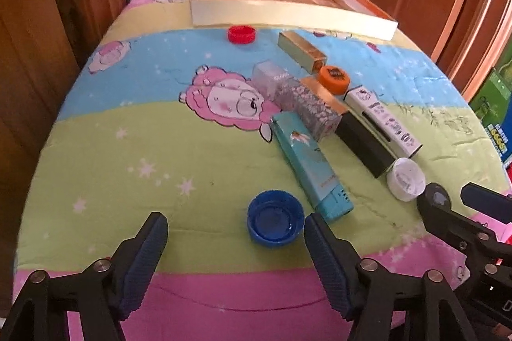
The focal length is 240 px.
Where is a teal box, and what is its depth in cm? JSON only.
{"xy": [311, 166], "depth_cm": 14.0}
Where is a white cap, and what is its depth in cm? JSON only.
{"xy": [405, 178], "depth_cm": 13.7}
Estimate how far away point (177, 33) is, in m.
0.248
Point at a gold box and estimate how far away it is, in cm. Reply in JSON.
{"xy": [301, 51], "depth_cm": 21.4}
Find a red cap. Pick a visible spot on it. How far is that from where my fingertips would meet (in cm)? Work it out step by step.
Where the fingertips would meet: pixel (237, 215), depth ≈ 13.1 cm
Red cap: pixel (242, 35), depth ≈ 24.5 cm
Ahead = object depth - fingertip depth = 24.5 - 13.1 = 11.4 cm
Right of the fingertips ≈ 0.5 cm
Down from the fingertips ≈ -16.3 cm
Distance = √(ahead² + right² + down²) = √(11.4² + 0.5² + (-16.3)²) = 19.9 cm
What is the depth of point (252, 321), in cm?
9.6
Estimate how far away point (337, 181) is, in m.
0.135
